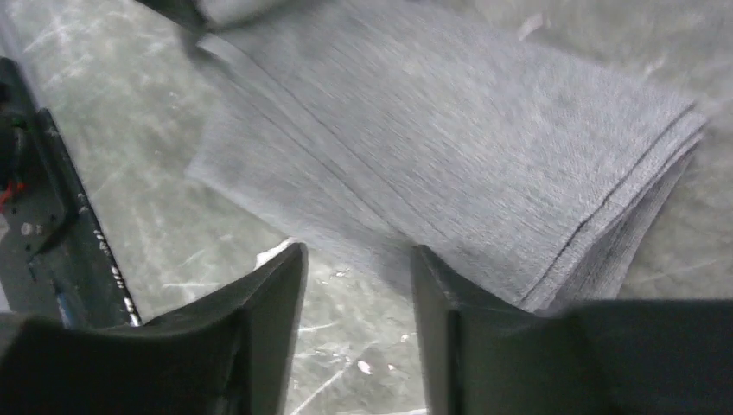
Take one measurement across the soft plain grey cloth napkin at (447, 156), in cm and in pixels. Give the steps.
True size ~ 25.7 cm
Opposite edges: (201, 66), (646, 229)
Apparent size = sqrt((646 - 201)**2 + (229 - 66)**2) = 474 px
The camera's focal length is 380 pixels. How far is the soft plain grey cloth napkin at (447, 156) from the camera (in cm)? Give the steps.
Distance = focal length * true size / apparent size = 380 * 25.7 / 474 = 20.6 cm
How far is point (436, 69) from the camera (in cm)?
18.2
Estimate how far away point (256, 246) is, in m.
0.236
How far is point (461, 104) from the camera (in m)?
0.177
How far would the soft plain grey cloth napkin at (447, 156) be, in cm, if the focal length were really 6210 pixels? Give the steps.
Distance = focal length * true size / apparent size = 6210 * 25.7 / 474 = 336.7 cm
